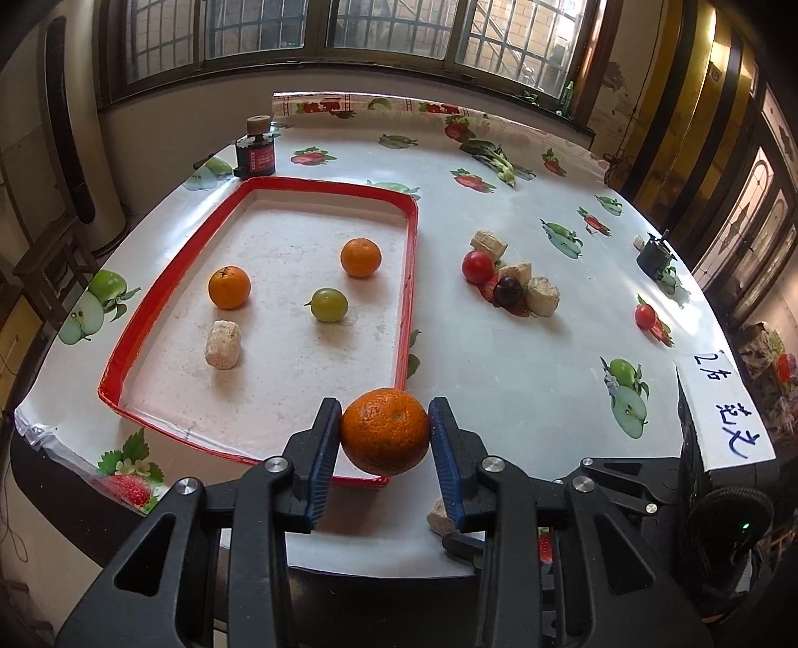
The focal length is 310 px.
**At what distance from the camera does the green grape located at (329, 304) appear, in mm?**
221 mm.

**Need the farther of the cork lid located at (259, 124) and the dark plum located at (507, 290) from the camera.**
The cork lid.

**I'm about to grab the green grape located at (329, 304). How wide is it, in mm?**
28 mm.

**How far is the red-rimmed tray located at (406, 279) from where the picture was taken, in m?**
0.249 m.

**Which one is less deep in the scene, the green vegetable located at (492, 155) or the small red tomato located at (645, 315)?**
The small red tomato.

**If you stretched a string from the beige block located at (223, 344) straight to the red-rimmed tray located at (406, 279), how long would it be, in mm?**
149 mm.

